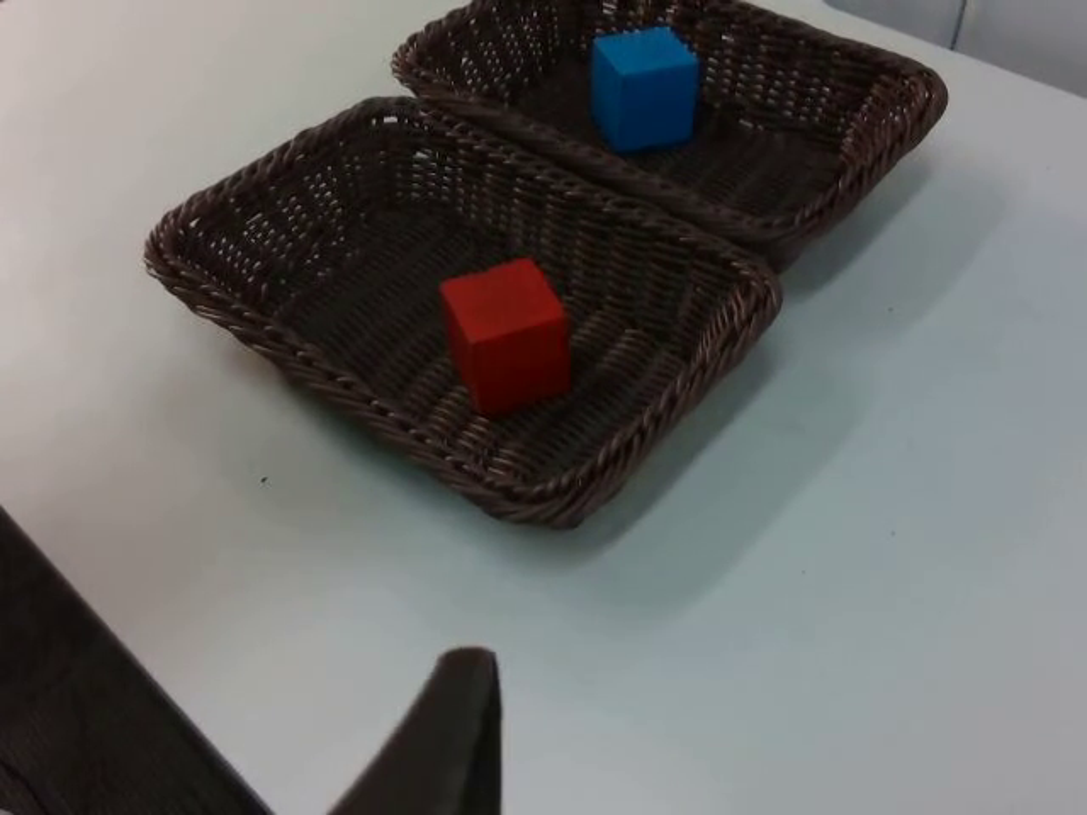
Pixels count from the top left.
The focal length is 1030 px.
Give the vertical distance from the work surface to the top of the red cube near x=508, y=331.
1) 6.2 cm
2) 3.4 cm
1) 6.2 cm

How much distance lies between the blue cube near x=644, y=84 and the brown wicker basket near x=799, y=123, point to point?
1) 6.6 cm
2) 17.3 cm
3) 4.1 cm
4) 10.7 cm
4) 10.7 cm

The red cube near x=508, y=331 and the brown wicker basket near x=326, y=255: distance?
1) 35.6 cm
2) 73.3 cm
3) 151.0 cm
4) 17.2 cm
4) 17.2 cm

